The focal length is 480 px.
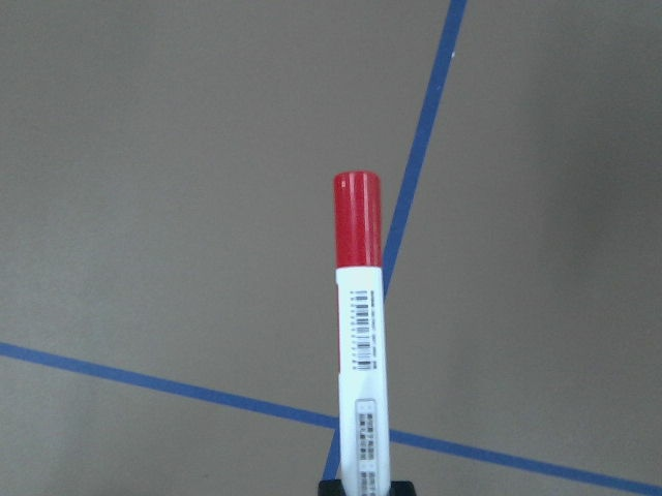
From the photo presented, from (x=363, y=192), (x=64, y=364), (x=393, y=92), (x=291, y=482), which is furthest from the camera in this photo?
(x=291, y=482)

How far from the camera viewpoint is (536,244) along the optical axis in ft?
1.121

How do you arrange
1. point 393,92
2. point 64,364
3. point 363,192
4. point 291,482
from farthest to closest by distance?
point 291,482, point 64,364, point 393,92, point 363,192

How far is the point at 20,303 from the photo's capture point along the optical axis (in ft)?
1.143

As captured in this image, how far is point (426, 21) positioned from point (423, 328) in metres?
0.210

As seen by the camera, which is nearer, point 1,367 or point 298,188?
point 298,188

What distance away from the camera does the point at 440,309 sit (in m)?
0.352

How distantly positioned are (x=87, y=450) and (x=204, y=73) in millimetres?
302

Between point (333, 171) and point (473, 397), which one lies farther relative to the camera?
point (473, 397)

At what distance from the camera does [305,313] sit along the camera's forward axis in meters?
0.352

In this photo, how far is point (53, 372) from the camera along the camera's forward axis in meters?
0.362

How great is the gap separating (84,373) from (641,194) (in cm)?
42.5

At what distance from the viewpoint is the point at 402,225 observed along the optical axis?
1.107ft

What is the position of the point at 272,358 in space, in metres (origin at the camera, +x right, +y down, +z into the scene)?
(-0.044, 0.081, 0.360)

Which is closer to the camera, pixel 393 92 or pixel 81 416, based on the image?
pixel 393 92

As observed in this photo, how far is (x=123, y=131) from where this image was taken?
32.1 cm

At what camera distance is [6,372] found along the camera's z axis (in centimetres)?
36.2

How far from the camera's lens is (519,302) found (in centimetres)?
35.1

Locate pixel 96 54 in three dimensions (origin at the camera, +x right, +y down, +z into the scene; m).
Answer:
(-0.151, -0.127, 0.309)

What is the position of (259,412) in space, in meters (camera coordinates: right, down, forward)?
(-0.056, 0.126, 0.370)

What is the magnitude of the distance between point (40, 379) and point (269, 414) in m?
0.175

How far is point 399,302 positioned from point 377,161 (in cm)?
10.3

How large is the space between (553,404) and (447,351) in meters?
0.096
